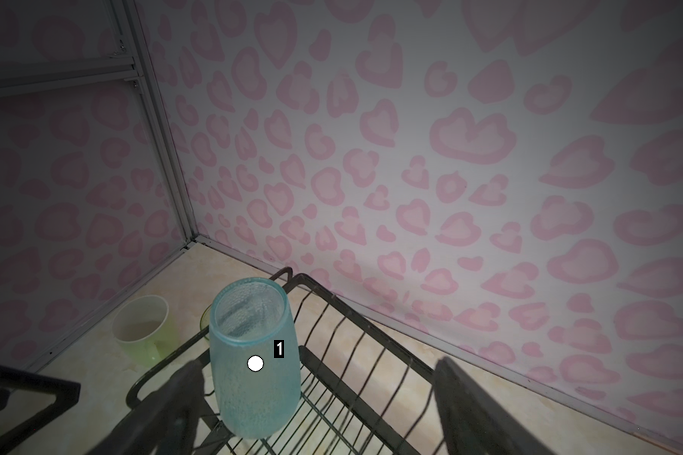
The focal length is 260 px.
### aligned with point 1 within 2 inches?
No

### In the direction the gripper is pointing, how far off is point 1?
2 inches

